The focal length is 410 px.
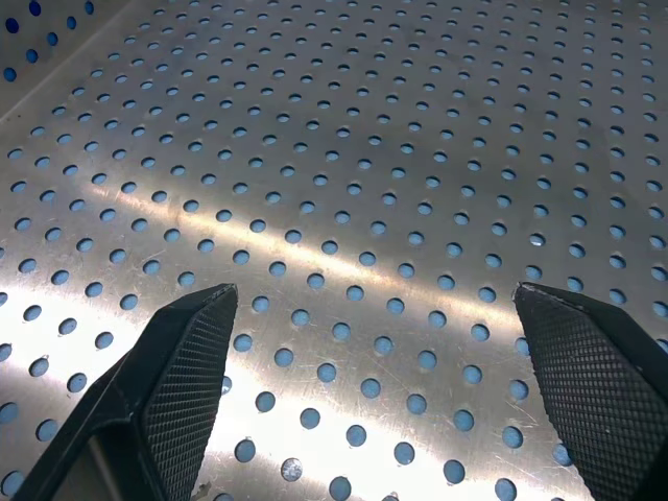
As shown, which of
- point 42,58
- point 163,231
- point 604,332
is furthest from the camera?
point 42,58

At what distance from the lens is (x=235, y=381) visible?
0.146 m

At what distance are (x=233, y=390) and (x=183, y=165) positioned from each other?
109mm

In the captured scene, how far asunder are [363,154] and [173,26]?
0.155 metres

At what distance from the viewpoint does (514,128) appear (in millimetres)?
214

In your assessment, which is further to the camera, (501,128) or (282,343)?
(501,128)

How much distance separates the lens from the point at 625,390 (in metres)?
0.065

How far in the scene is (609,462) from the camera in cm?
6.8

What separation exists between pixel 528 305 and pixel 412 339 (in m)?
0.062

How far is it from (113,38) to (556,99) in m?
0.259

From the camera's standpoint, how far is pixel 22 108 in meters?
0.211

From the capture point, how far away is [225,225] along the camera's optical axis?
17.8 cm

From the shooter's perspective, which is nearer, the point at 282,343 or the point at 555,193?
the point at 282,343

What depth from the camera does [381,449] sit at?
13.5 centimetres

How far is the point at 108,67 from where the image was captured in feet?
0.756

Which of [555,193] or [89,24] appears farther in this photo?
[89,24]

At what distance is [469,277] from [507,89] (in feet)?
0.407

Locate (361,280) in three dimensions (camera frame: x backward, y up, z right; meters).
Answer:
(-0.166, -0.012, 0.014)

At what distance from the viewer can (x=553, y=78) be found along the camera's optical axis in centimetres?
23.6

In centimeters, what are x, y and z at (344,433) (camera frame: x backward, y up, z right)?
(-13.8, -6.2, 0.6)

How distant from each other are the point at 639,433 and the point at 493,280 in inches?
4.25

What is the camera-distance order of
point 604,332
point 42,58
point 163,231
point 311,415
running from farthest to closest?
point 42,58
point 163,231
point 311,415
point 604,332

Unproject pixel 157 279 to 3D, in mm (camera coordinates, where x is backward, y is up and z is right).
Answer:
(-164, -12, -68)
